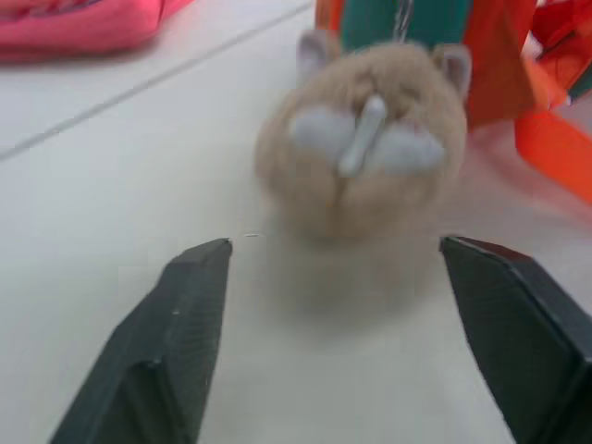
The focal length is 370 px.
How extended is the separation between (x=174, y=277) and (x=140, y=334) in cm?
1.5

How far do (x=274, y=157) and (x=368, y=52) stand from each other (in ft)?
0.16

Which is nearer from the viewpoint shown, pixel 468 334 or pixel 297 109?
pixel 468 334

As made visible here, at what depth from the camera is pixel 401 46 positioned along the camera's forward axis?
0.13 metres

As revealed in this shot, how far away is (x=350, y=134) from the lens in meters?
0.12

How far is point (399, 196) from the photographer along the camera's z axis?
0.12 m

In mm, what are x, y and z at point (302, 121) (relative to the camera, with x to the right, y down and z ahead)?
(2, -34, 121)

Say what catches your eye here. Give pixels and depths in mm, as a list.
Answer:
- toy (370, 166): 116 mm

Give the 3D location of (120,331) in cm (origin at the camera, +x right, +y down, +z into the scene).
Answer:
(-3.1, 1.9, 6.5)

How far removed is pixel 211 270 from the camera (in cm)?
8.2

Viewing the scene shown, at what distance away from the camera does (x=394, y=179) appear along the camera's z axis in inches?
4.51

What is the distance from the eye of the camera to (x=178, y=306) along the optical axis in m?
0.07

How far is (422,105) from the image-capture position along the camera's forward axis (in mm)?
118

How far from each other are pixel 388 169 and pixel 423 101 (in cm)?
2.7

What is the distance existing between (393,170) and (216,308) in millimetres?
68

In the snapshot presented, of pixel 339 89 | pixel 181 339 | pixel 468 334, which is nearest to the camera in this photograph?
pixel 181 339

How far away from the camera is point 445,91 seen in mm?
123

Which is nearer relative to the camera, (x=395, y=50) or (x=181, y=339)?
(x=181, y=339)
